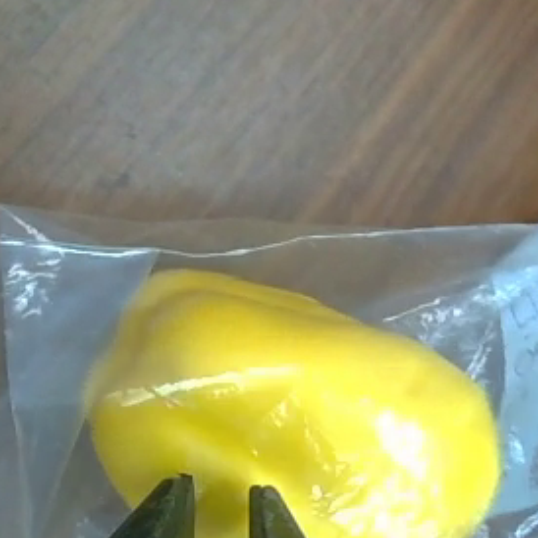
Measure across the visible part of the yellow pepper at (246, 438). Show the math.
True size ≈ 9.8 cm
Opposite edges: (90, 375), (474, 531)
Size in pixels = √((474 − 90)² + (531 − 375)²) = 414 px
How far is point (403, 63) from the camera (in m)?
0.205
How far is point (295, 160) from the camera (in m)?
0.201
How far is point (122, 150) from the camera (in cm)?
18.1
